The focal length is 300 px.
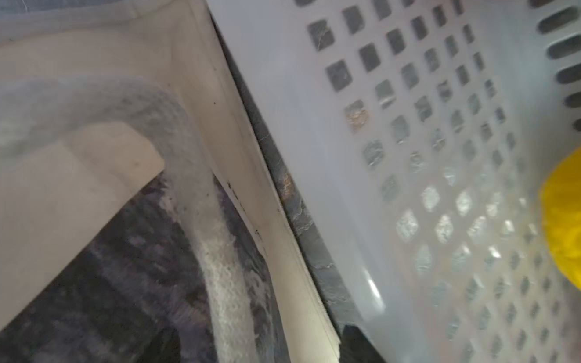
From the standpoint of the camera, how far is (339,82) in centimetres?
7.4

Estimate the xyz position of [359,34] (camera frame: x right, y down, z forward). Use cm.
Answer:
(1.8, -3.7, 8.0)

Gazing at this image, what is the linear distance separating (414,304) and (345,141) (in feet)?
0.14

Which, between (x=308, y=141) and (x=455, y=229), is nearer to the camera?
(x=308, y=141)

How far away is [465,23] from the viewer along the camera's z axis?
0.11 metres

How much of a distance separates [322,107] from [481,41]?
0.09m

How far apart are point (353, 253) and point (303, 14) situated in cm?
5.7

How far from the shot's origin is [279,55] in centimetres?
6.8

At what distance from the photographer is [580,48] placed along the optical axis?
11.5 centimetres

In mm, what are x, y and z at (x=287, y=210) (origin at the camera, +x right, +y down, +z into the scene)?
(-3, 22, 243)

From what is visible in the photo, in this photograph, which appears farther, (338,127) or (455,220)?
(455,220)

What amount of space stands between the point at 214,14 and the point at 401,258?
7.4cm

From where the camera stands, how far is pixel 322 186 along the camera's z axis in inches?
2.98

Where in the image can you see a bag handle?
(221, 285)

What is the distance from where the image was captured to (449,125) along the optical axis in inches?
3.95

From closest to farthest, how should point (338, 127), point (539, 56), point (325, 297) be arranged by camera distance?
1. point (338, 127)
2. point (539, 56)
3. point (325, 297)

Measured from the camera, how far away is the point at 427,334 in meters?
0.08

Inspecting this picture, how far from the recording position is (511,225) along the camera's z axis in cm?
11.5
